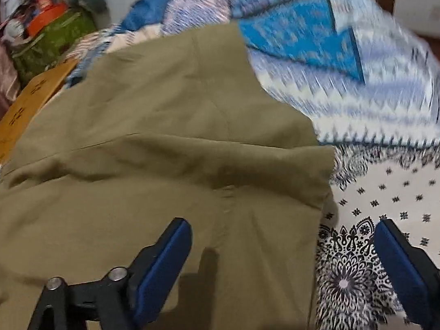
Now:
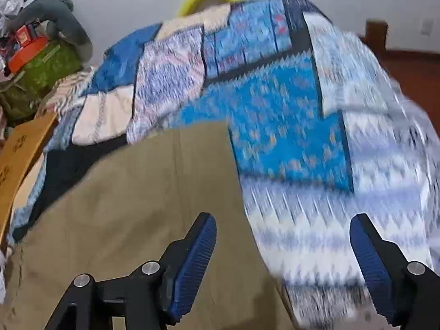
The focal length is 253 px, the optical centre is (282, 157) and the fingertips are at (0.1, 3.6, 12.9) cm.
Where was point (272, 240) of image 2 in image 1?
[293, 103]
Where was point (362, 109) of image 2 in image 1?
[369, 26]
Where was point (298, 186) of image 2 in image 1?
[316, 68]
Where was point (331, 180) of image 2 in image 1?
[344, 70]
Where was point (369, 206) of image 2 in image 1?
[380, 93]
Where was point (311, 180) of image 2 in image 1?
[327, 66]
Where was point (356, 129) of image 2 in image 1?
[365, 39]
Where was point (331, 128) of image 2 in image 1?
[343, 38]
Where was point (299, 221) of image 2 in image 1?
[317, 93]
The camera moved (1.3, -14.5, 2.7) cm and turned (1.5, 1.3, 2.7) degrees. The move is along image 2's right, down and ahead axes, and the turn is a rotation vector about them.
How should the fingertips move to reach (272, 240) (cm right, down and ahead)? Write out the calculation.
Same point in image 1: (293, 103)
Lens distortion: small
Without the rotation = (293, 103) rotated by (-1.5, -1.3, -2.7) degrees = (285, 110)
Shift in y = 110 - 240 = -130 px
Pixels from centre = 110 - 157 = -47 px
Depth = (focal length * move down - pixels from centre * move ahead) / shift = (253 * (-14.5) - (-47) * 2.7) / (-130) = (-3668.5 - (-126.9)) / (-130) = -3541.6 / (-130) = 27.2 cm
Right of the camera ~ -1.1 cm
Down from the camera ~ 9.2 cm
From the fingertips = (right, down, depth) - fingertips = (-1.1, 9.2, 27.2) - (0.1, 3.6, 12.9) = (-1.2, 5.6, 14.3) cm
Is that point where the fingertips would close? no
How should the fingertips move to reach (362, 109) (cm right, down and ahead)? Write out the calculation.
Same point in image 1: (369, 26)
Lens distortion: too large to triangulate
Depth ~ 34.6 cm
Right of the camera ~ 11.5 cm
Down from the camera ~ -6.9 cm
From the fingertips = (right, down, depth) - fingertips = (11.5, -6.9, 34.6) - (0.1, 3.6, 12.9) = (11.4, -10.5, 21.7) cm
Is that point where the fingertips would close? no
